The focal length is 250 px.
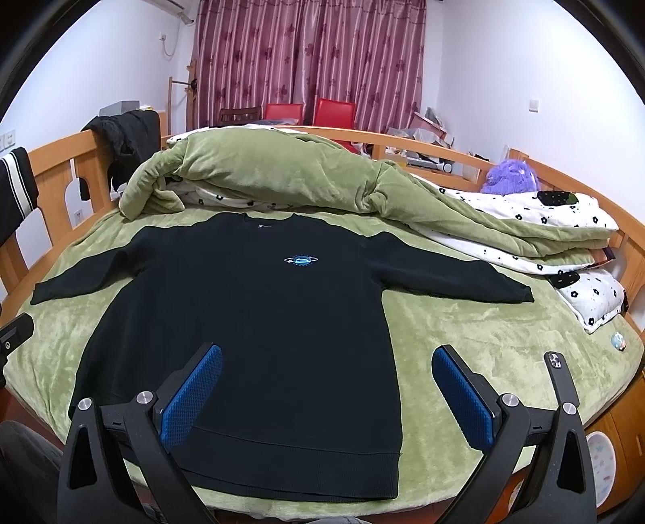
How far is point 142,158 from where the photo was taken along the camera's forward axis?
0.66 m

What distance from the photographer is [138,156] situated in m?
0.64

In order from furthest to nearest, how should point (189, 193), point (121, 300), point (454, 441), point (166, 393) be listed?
point (189, 193), point (121, 300), point (454, 441), point (166, 393)

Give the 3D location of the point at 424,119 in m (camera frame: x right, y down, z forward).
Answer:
(0.854, -1.380, 1.762)

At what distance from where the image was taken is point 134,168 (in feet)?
2.16

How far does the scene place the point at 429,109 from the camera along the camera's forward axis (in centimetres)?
180.4

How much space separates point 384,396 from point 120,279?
1.931 feet

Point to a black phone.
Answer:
(560, 379)

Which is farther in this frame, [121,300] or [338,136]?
[338,136]

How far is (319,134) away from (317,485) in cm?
117.5

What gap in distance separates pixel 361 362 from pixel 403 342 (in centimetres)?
8.8

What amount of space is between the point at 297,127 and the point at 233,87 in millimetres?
1582

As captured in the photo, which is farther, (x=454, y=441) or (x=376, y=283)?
(x=376, y=283)

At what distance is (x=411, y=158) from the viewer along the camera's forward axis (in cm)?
183.2

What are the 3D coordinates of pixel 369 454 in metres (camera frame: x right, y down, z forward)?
(0.046, 0.200, 0.223)

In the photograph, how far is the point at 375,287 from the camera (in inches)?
18.85

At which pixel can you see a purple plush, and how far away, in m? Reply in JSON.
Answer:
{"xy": [508, 177], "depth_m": 0.966}

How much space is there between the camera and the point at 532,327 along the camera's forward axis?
0.42 metres

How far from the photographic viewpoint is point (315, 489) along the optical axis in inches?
7.40
